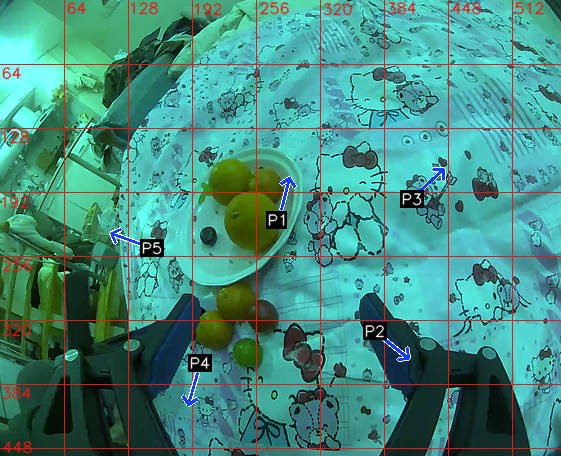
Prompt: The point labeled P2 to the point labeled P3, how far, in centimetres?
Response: 18.6

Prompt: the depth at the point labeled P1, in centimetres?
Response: 28.1

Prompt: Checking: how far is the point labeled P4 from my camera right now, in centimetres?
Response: 21.0

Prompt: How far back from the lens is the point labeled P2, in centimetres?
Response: 6.2

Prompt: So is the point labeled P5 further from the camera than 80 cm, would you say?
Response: Yes

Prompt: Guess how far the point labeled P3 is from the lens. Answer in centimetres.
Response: 17.8

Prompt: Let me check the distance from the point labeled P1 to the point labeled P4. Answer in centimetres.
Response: 30.3

